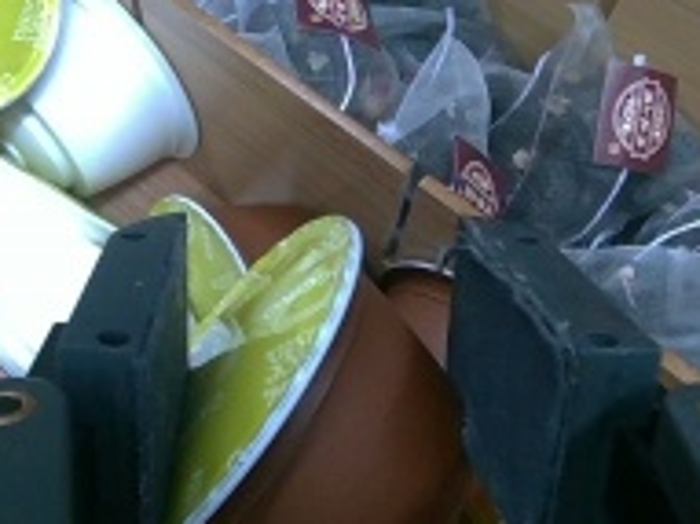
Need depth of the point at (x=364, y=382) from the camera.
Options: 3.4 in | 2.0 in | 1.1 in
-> 3.4 in
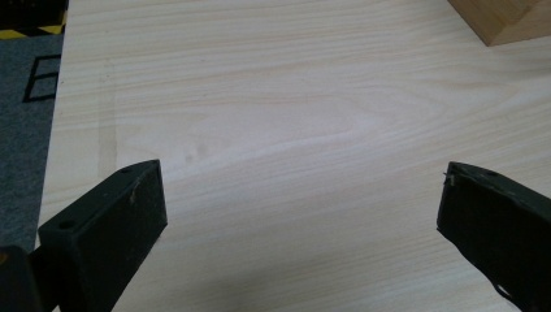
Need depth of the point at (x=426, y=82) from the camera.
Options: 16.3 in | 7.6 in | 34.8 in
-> 7.6 in
